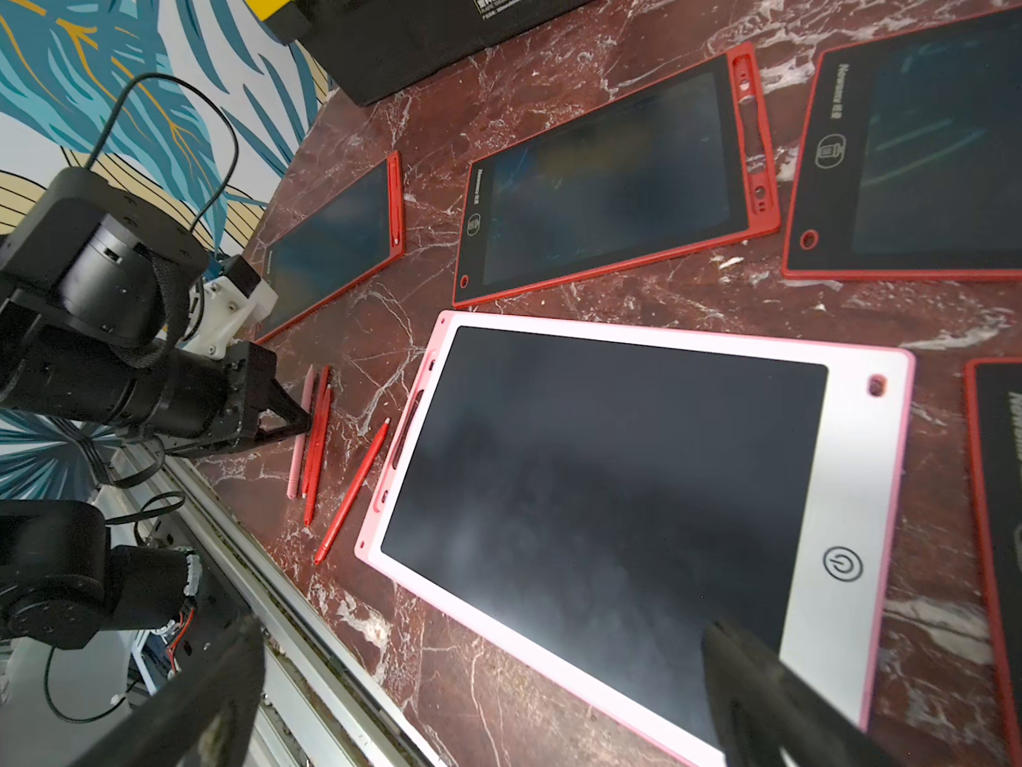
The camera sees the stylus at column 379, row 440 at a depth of 35.2cm.
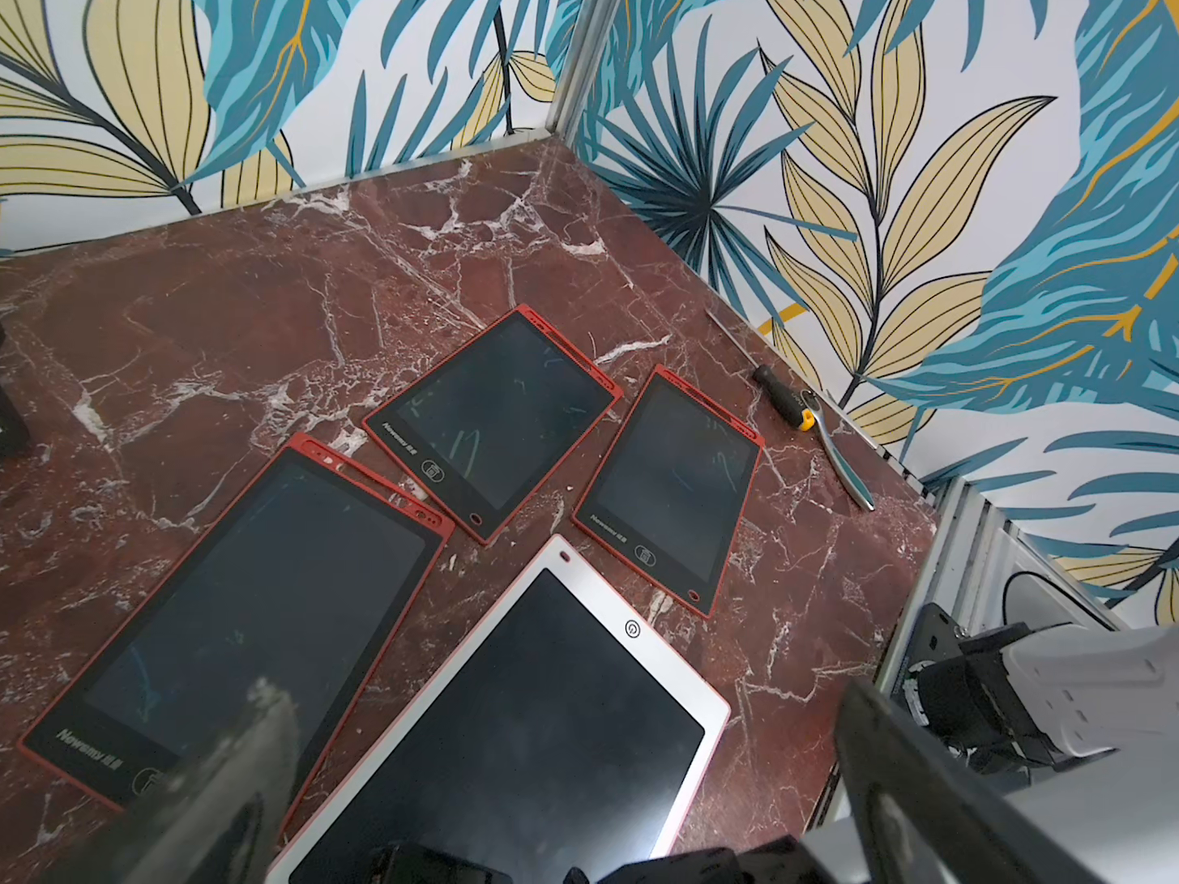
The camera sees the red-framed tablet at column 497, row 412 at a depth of 50.8cm.
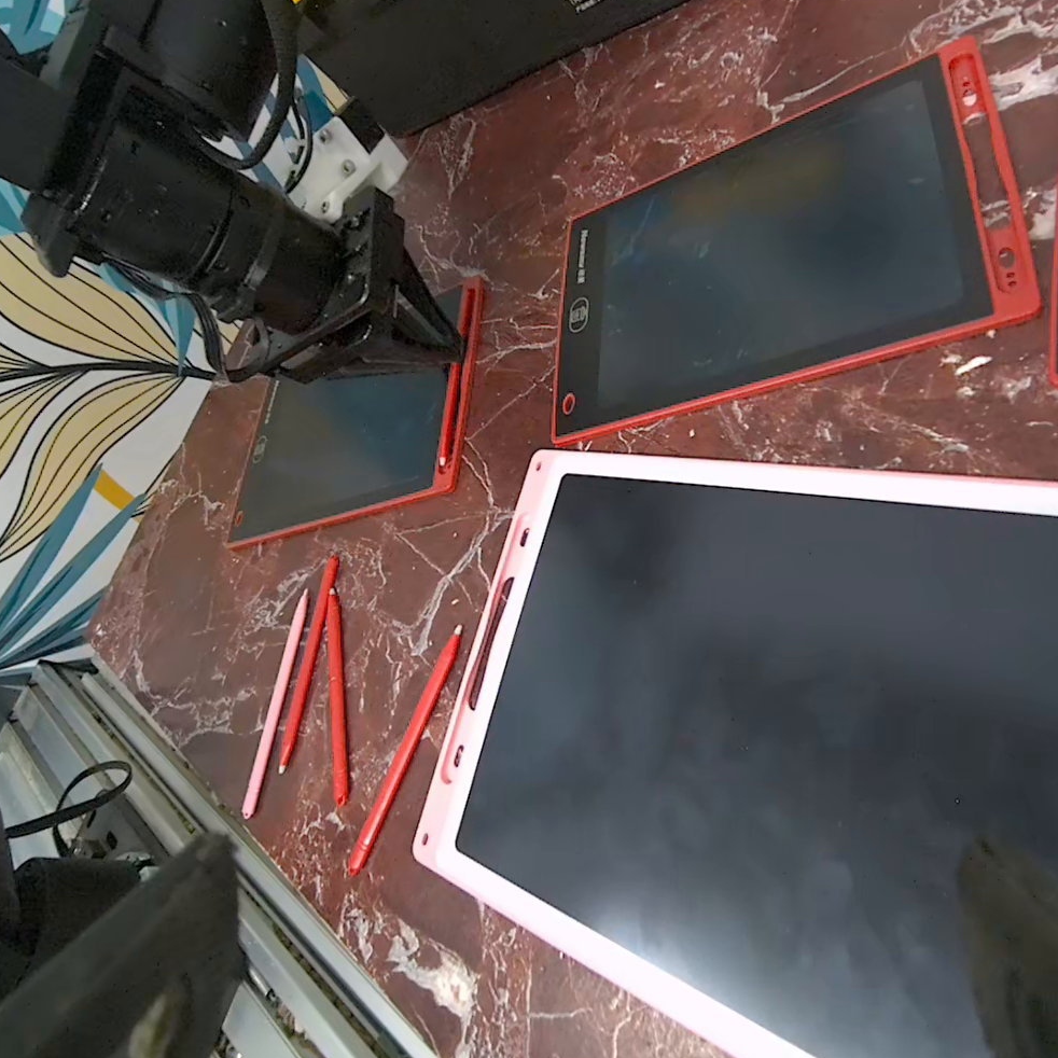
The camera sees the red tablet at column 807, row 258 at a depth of 33.4cm.
